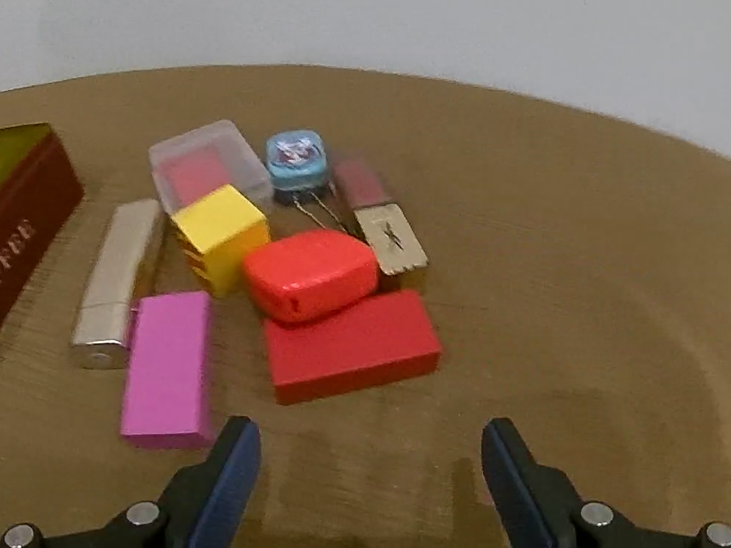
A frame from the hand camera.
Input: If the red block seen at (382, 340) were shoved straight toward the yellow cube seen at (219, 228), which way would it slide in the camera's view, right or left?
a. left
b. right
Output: a
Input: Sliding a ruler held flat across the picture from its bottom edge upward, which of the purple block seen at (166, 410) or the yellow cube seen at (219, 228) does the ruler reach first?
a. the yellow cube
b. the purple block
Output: b
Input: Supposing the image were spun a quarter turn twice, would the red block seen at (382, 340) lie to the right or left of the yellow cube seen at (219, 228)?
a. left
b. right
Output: a
